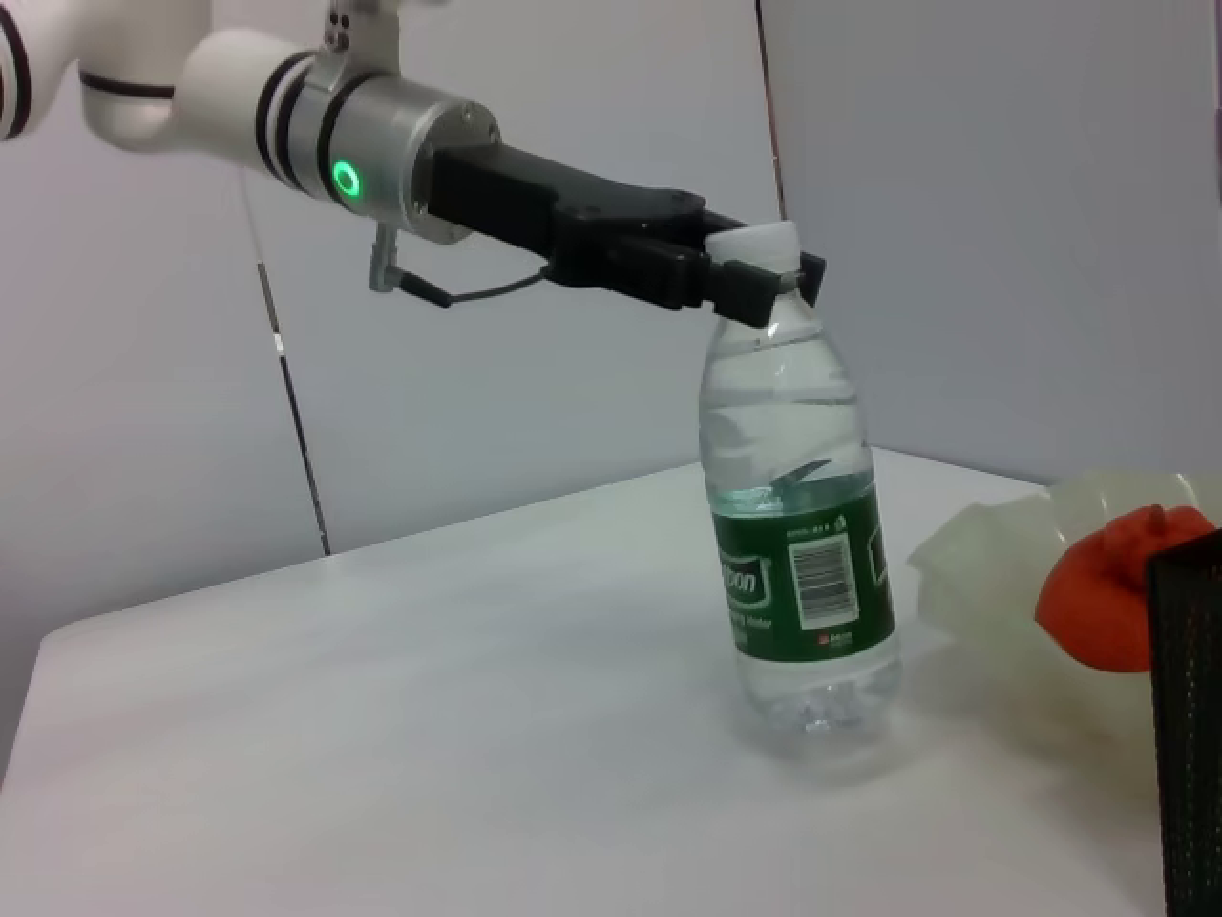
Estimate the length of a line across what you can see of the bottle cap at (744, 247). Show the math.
True span ≈ 3.3 cm
Edge pixels: (705, 247), (799, 247)
Span in pixels = 799 − 705 = 94 px
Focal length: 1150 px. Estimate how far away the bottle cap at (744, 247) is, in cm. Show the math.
Distance from the camera = focal length × true span / span in pixels = 1150 × 3.3 / 94 = 40.4 cm
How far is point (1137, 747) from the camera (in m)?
0.41
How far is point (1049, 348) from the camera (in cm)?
70.3
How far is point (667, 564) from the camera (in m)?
0.70
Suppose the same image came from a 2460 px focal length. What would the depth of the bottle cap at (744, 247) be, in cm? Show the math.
Distance from the camera = focal length × true span / span in pixels = 2460 × 3.3 / 94 = 86.4 cm
